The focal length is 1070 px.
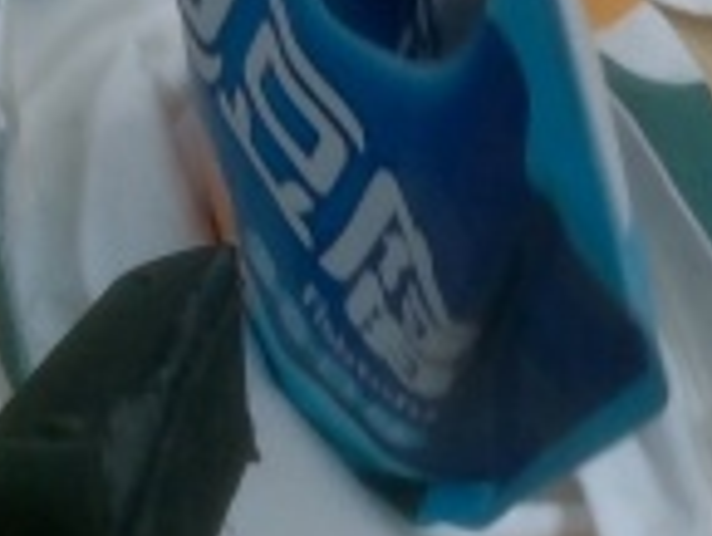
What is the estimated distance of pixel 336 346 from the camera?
0.223 meters

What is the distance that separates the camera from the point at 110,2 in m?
0.326

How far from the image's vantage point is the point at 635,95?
0.308 meters

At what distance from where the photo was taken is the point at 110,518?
0.227 ft

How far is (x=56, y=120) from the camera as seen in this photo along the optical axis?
31.4 cm

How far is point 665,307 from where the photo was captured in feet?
0.918

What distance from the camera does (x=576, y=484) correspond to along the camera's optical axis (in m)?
0.266

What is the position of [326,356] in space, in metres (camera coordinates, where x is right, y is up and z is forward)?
(-0.006, -0.019, 0.228)

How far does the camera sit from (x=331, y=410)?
24.4 centimetres

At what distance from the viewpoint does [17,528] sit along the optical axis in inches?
2.74

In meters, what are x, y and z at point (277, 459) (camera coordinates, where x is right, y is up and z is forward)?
(-0.018, -0.045, 0.257)
